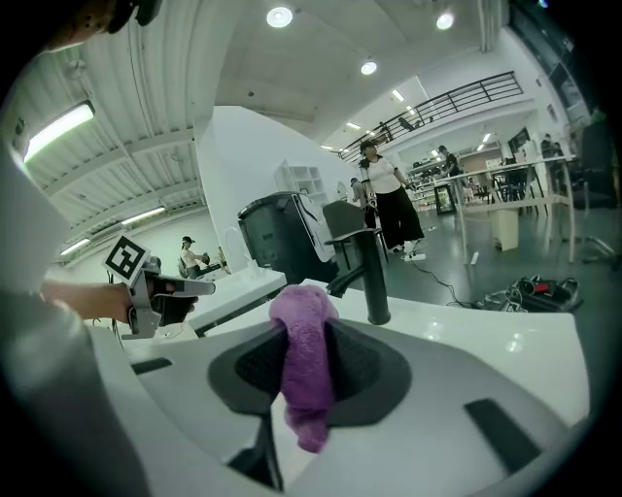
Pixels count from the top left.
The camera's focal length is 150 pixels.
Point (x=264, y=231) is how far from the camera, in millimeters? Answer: Estimated at 1229 mm.
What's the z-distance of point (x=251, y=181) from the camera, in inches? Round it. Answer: That's 83 in.
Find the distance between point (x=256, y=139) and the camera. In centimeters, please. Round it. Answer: 228 cm.
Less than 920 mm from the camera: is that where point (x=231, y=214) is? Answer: No
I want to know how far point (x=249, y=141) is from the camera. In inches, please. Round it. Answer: Estimated at 86 in.
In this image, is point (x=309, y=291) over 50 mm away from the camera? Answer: Yes
